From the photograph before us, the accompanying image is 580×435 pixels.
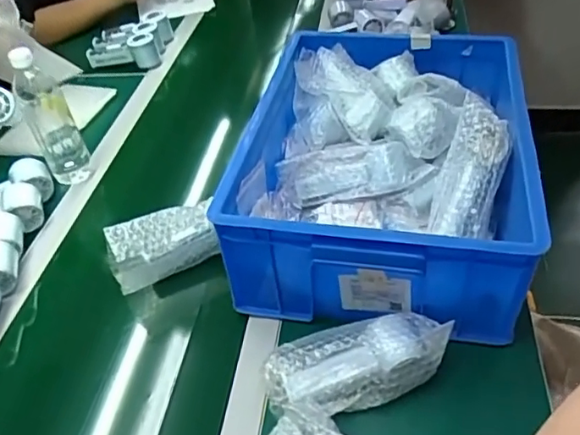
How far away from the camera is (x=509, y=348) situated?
2.070ft

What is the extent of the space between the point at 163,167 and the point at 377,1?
710mm

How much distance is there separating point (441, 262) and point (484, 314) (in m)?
0.10

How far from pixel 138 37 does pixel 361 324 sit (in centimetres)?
86.5

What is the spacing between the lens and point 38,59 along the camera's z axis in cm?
98.7

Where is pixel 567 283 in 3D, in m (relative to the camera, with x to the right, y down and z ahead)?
(0.797, 0.188, 1.577)

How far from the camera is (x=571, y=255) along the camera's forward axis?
1.65 metres

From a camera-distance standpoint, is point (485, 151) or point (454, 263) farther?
point (485, 151)

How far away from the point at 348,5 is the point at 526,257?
34.95 inches

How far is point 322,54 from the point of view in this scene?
34.44 inches

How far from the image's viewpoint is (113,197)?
4.767 feet

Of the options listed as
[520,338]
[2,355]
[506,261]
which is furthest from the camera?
[2,355]

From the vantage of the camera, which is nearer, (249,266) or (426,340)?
(426,340)

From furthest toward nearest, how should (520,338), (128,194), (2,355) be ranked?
1. (128,194)
2. (2,355)
3. (520,338)

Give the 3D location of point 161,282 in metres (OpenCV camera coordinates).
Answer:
(-0.177, 0.089, 0.768)

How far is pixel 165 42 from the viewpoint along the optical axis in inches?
48.88

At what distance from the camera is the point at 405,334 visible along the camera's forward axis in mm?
577

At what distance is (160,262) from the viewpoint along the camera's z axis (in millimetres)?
726

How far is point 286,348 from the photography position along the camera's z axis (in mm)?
591

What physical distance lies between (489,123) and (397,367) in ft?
1.05

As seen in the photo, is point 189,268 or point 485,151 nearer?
point 485,151

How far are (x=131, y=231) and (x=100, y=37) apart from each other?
0.72 meters

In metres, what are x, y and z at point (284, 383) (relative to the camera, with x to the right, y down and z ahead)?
(-0.006, 0.171, 0.571)
